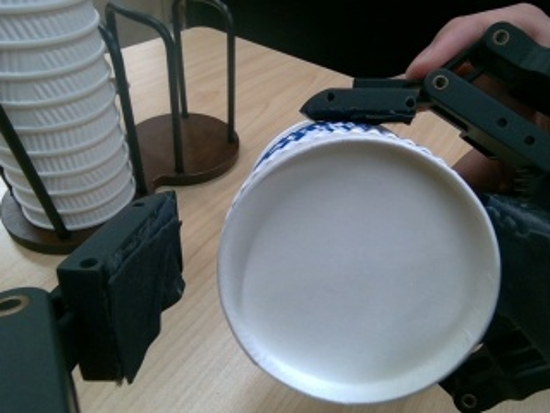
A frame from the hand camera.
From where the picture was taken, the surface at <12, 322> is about 71 millimetres away.
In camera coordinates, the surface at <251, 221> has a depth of 72 millimetres.
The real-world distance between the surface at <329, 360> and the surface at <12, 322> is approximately 60 millimetres.
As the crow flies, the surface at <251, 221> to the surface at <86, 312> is 41 millimetres.
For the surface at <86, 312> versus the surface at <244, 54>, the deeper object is the surface at <244, 54>.
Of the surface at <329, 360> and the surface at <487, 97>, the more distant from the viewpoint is the surface at <487, 97>.
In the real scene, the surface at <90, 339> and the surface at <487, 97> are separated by 121 millimetres, point to point.
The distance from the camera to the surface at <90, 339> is 83 millimetres.
